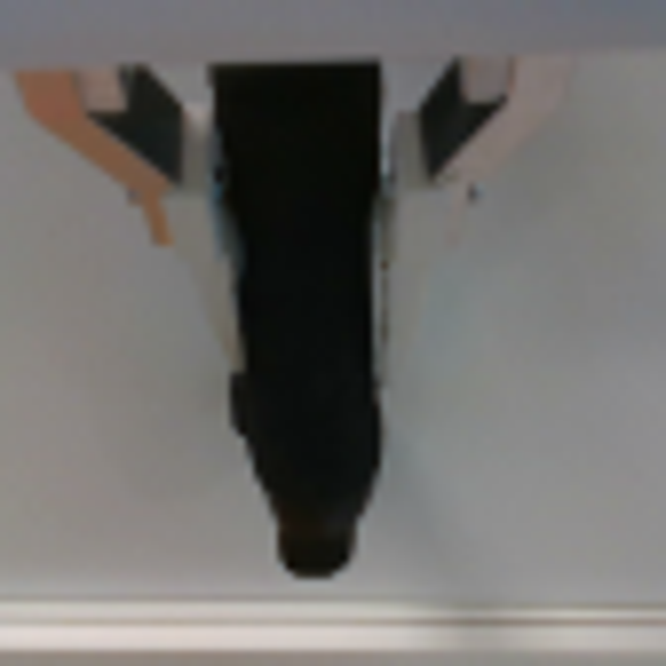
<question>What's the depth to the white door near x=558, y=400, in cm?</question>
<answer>~42.0 centimeters</answer>
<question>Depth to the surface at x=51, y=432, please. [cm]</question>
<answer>~44.6 centimeters</answer>
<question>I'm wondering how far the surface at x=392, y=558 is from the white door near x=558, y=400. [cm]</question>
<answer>~14.7 centimeters</answer>
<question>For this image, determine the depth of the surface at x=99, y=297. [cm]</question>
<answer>~40.5 centimeters</answer>
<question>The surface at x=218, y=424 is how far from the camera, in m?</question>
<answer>~0.446 meters</answer>
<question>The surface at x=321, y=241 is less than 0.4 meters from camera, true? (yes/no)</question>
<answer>yes</answer>
